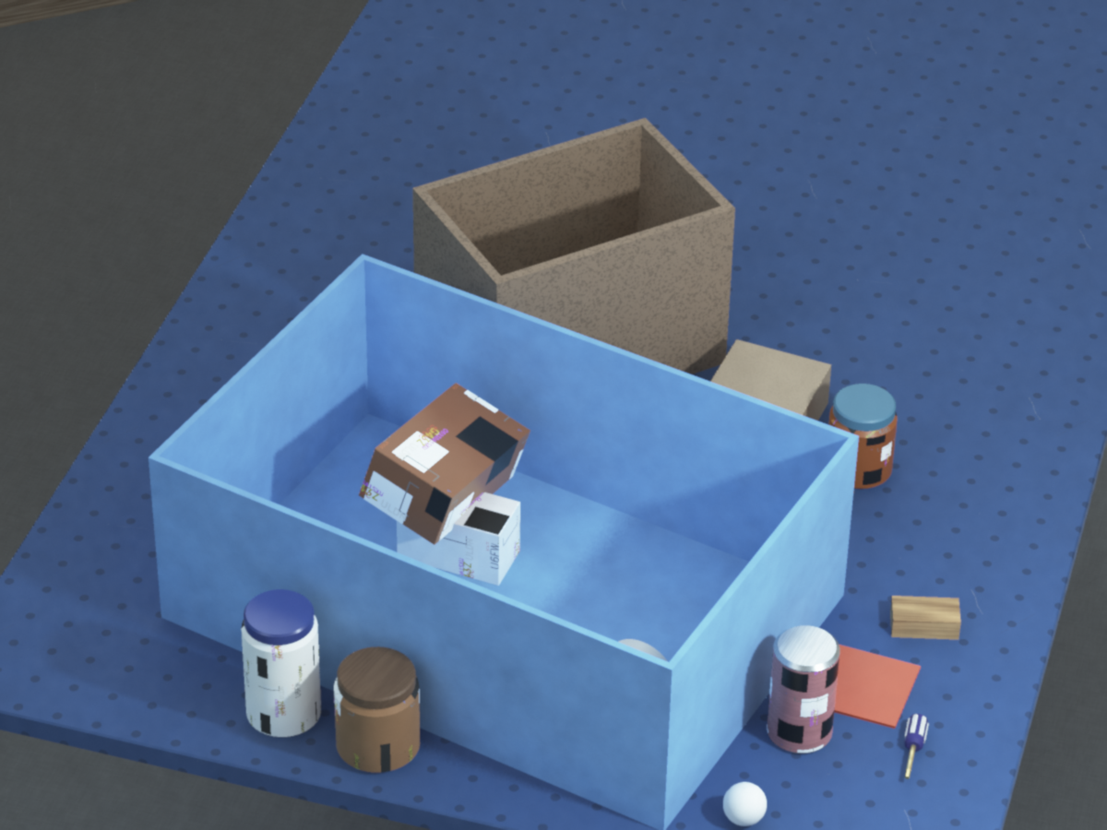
- Tell me how far it is between the spot at pixel column 18, row 89 and the ball at column 744, row 804.
(A) 188 centimetres
(B) 418 centimetres
(C) 280 centimetres
- (C)
- How far is the spot at pixel column 516, row 368 from me, looking through this camera?
(A) 692 centimetres
(B) 359 centimetres
- (B)
- Based on this photo, what's the distance between the box at column 443, row 462 and the can at column 803, row 689?
(A) 29 centimetres
(B) 12 centimetres
(C) 18 centimetres
(D) 47 centimetres
- (D)
- How long would a straight line from the spot at pixel column 960, row 88 to the jar at column 281, row 663 be?
(A) 102 centimetres
(B) 143 centimetres
- (B)
- what is distance of the jar at column 281, row 663 to the camera
(A) 1394 centimetres
(B) 2869 centimetres
(C) 329 centimetres
(D) 678 centimetres
- (C)
- How far is the spot at pixel column 711, row 265 to the spot at pixel column 139, row 103?
(A) 212 centimetres
(B) 465 centimetres
- (A)
- Depth reading at the spot at pixel column 613, row 543?
(A) 218 centimetres
(B) 360 centimetres
- (B)
- What's the 3D distance the spot at pixel column 881, row 597 to the spot at pixel column 613, row 543?
(A) 29 centimetres
(B) 14 centimetres
- (A)
